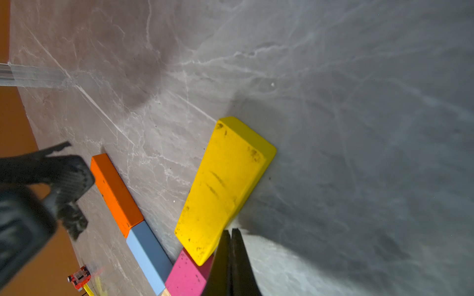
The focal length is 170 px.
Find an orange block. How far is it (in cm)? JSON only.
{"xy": [127, 215], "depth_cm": 16.7}
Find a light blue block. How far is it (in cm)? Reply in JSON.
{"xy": [153, 261], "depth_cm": 15.4}
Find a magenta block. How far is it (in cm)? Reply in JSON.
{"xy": [188, 276], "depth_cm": 12.2}
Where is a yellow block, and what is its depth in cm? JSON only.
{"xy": [239, 154], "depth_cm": 7.5}
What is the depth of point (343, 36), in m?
0.060
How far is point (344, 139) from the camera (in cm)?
6.6
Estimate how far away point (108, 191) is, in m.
0.177
